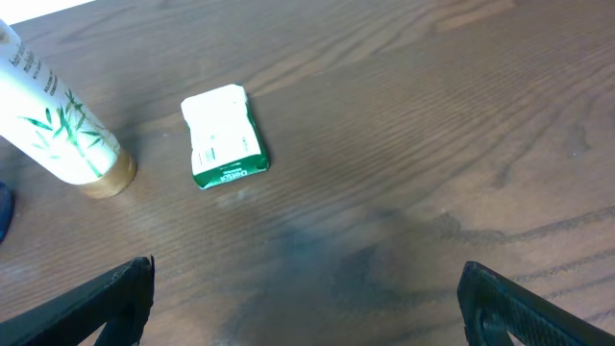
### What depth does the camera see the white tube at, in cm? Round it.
About 20 centimeters.

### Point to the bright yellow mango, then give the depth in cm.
Bright yellow mango not visible.

